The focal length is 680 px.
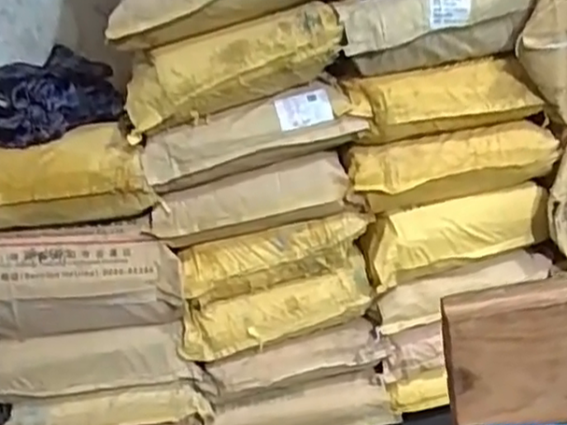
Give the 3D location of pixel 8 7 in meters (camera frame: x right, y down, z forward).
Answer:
(-0.632, -0.471, 1.594)

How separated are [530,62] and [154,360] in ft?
3.097

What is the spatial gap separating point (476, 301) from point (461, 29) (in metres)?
0.960

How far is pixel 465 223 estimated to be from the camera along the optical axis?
55.22 inches

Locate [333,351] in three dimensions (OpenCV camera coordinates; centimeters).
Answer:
(10.5, 29.4, 142.6)

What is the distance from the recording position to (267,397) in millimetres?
1483

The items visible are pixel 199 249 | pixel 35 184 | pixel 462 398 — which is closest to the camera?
pixel 462 398

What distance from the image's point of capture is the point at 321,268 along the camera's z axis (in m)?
1.405

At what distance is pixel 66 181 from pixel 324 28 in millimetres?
548

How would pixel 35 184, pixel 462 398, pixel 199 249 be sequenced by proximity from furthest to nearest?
pixel 199 249, pixel 35 184, pixel 462 398

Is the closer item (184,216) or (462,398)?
(462,398)

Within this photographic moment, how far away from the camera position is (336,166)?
4.490 ft

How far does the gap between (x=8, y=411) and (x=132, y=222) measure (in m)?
0.474

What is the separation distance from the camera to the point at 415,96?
1.287 meters

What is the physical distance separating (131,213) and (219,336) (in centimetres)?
31.5

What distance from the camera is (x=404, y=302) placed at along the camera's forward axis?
1.429m

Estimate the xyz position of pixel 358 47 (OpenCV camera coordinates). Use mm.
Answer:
(137, -302, 1233)

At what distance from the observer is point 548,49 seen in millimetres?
1221

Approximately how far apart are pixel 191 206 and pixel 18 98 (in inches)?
14.72

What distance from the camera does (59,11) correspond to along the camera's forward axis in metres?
1.486

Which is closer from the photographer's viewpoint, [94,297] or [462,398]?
[462,398]

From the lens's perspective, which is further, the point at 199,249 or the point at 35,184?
the point at 199,249

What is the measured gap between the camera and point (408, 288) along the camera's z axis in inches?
55.85
